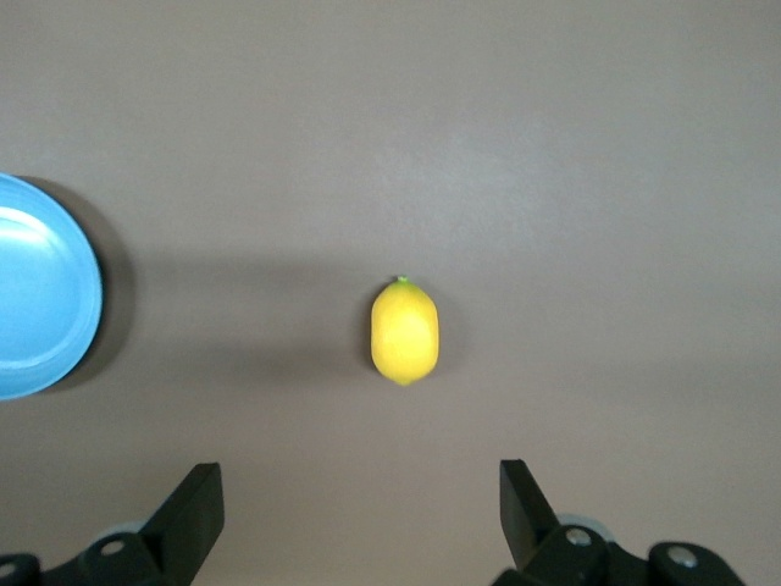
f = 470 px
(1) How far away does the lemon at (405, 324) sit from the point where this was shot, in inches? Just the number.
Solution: 15.0
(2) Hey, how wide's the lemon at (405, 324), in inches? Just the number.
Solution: 2.1
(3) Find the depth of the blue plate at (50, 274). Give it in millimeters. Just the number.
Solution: 411
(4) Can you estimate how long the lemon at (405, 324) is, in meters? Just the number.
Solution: 0.092
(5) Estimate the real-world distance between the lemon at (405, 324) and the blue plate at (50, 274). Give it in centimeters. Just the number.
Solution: 31.5
